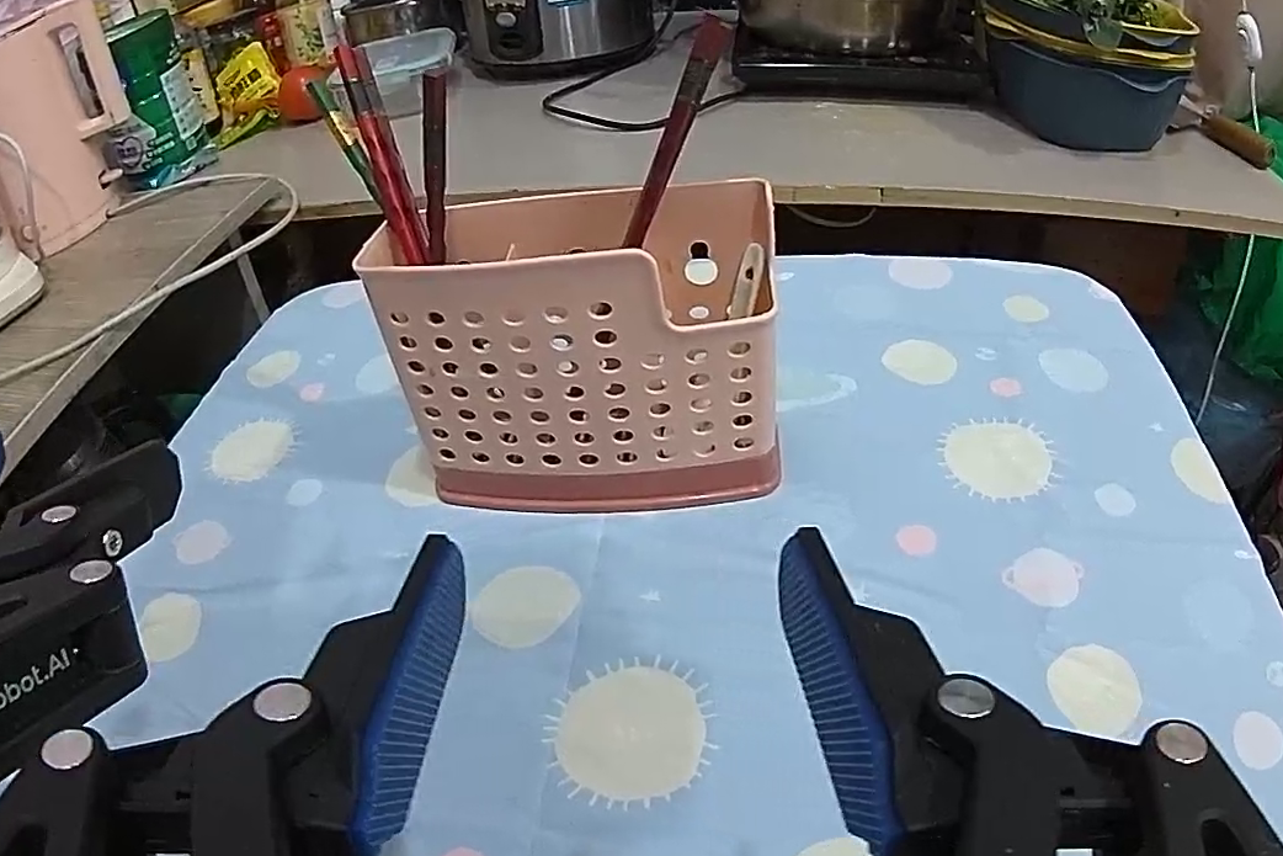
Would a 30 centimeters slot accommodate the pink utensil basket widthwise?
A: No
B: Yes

B

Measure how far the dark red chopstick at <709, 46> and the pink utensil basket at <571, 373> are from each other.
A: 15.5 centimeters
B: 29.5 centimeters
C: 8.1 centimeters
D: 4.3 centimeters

A

